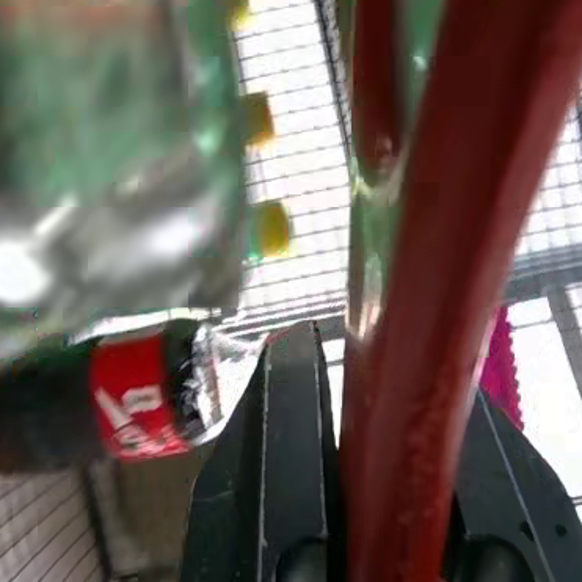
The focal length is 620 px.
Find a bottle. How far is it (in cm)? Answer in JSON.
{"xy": [148, 392], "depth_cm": 26.0}
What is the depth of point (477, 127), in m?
0.042
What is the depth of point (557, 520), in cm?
6.3
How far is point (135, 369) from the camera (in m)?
0.263
